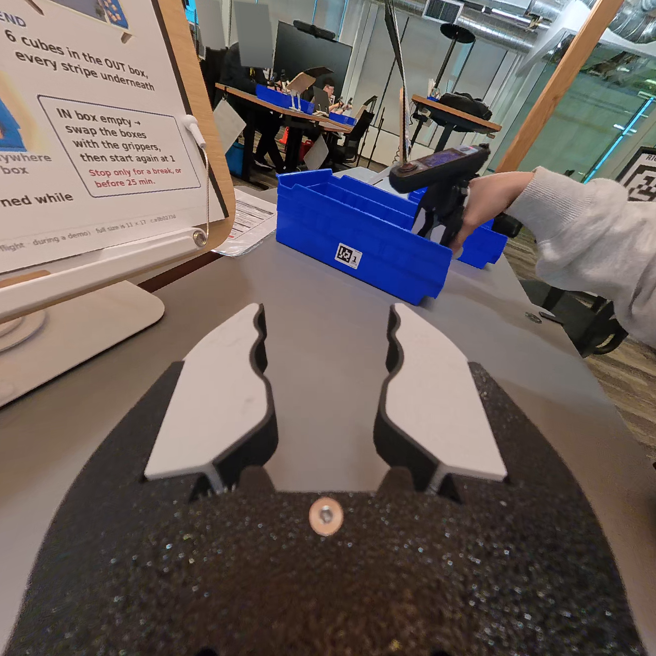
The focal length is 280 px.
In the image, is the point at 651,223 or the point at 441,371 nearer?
the point at 441,371

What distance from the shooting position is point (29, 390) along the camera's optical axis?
186 mm

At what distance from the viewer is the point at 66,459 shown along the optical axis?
0.167 m

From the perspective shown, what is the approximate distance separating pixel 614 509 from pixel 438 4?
735.1 centimetres

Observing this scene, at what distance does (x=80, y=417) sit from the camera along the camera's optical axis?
187mm

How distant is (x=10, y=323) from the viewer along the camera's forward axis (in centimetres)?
21.1

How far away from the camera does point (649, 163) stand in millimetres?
1284

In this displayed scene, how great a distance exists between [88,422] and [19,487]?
0.043 meters

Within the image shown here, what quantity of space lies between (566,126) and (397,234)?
6.877 metres

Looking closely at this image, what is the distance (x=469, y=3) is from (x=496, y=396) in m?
7.195

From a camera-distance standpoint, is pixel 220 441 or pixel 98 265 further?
pixel 98 265

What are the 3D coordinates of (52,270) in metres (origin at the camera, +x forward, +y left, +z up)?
(0.141, 0.141, 0.030)

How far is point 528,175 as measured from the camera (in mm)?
363

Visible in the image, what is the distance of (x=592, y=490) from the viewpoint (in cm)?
26.0

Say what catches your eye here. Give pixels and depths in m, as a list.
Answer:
- white stand (89,326): 0.239 m
- white tag (347,256): 0.437 m
- pale sleeve (585,241): 0.338 m
- grey table (319,284): 0.410 m
- printed sign (99,124): 0.159 m

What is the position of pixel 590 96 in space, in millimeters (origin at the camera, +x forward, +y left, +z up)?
(4530, -4327, 3810)

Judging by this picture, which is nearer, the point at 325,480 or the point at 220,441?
the point at 220,441

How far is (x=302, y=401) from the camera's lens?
0.246 m
